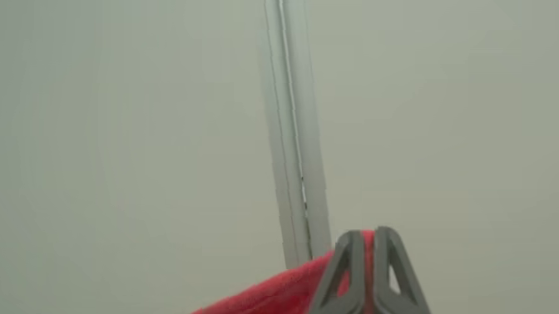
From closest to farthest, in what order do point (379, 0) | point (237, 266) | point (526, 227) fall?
point (526, 227), point (379, 0), point (237, 266)

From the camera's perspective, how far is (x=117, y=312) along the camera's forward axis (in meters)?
0.655

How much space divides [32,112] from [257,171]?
0.365 metres

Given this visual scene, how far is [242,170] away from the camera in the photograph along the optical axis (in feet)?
1.998

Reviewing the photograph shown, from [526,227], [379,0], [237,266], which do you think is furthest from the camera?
[237,266]

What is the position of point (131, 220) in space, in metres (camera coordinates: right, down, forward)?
(-0.215, 0.096, 0.658)

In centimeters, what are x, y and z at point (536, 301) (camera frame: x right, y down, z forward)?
(33.3, 18.8, 47.3)

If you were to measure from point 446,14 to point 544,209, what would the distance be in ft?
0.926

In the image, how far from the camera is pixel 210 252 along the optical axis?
617 mm

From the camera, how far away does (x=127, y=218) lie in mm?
660

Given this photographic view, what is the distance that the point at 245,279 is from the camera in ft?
1.961

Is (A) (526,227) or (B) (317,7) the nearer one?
(A) (526,227)

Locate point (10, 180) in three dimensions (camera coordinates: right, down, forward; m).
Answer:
(-0.409, 0.040, 0.719)

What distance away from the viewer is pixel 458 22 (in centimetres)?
51.1

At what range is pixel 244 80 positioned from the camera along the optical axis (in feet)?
2.005

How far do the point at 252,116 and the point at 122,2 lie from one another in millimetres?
254

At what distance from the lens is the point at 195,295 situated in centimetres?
62.0

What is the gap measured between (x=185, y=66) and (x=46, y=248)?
356 millimetres

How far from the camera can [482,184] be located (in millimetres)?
504

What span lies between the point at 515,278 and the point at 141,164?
0.552 metres

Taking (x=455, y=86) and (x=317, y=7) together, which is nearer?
(x=455, y=86)

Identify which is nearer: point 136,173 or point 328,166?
point 328,166

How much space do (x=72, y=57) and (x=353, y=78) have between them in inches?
16.52
